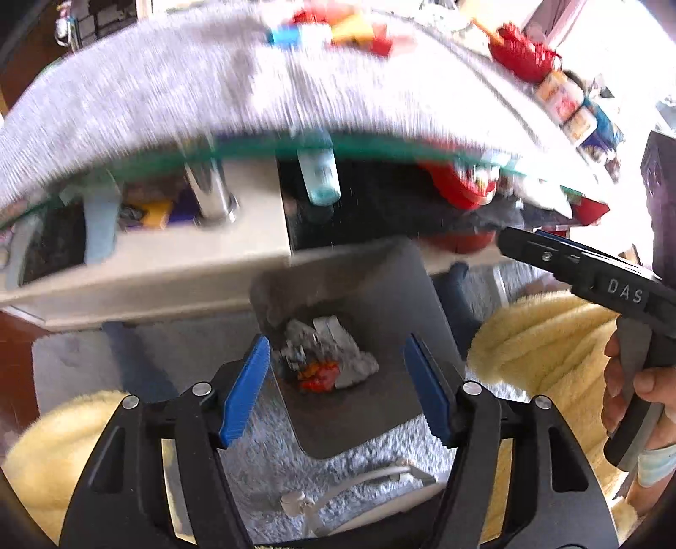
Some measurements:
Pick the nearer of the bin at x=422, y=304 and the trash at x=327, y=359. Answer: bin
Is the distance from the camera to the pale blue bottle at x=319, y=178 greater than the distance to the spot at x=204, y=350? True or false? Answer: False.
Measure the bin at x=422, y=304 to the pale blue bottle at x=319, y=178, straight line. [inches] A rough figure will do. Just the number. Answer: 7
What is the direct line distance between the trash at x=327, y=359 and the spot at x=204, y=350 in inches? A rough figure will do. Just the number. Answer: 9
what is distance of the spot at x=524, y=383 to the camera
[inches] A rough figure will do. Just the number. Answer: 12
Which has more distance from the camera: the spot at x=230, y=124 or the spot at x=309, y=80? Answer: spot at x=309, y=80
